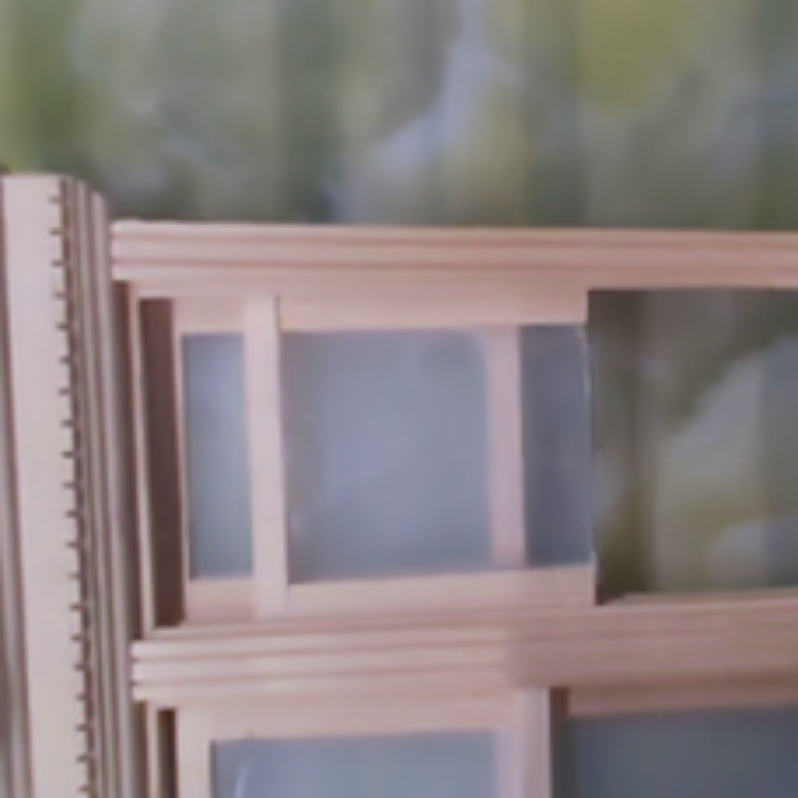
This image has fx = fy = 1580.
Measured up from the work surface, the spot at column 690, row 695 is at 18 millimetres.
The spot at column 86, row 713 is 21 millimetres above the work surface.
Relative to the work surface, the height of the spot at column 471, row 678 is 17 millimetres.
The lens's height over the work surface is 266 millimetres.
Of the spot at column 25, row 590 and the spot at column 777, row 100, the spot at column 25, row 590 is higher.
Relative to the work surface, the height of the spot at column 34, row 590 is 23 millimetres.
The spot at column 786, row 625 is 20 millimetres above the work surface.
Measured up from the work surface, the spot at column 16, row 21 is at 0 millimetres.
